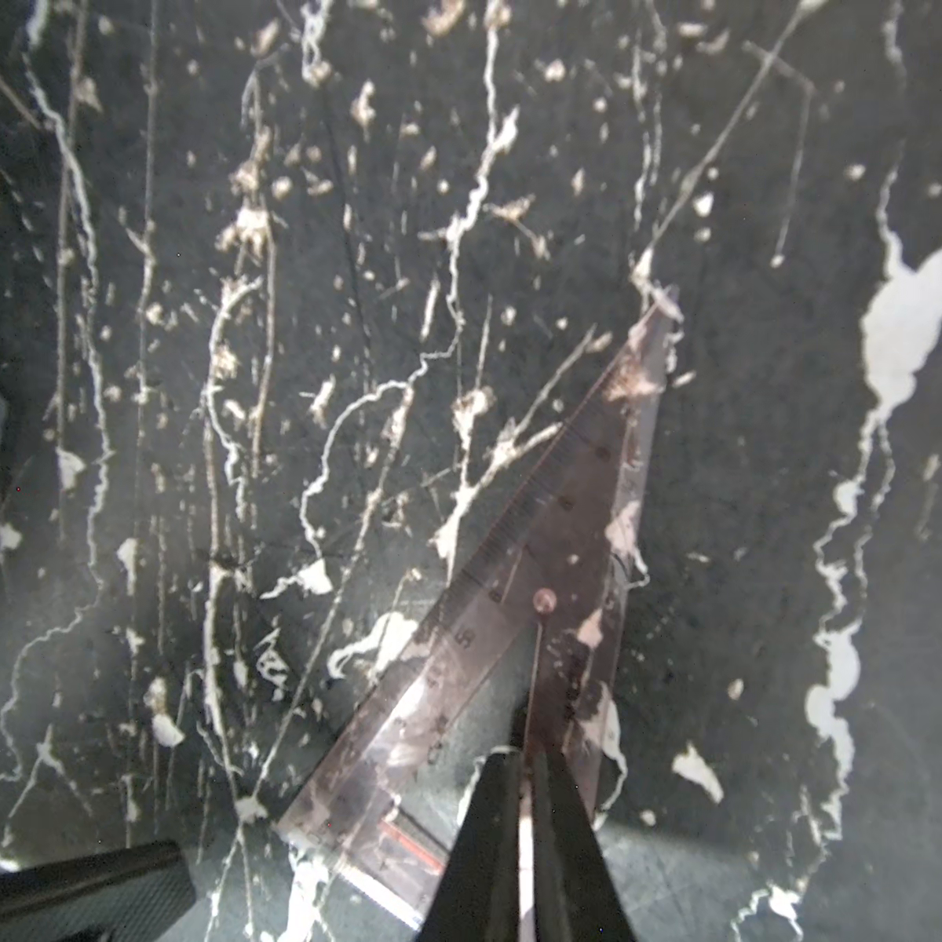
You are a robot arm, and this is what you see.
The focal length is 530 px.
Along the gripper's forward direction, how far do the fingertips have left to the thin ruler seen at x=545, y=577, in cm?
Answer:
0.9
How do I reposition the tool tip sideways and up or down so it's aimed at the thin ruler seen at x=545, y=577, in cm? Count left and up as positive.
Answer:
0.3, 3.5
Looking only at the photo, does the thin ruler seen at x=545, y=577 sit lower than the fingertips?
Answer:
no
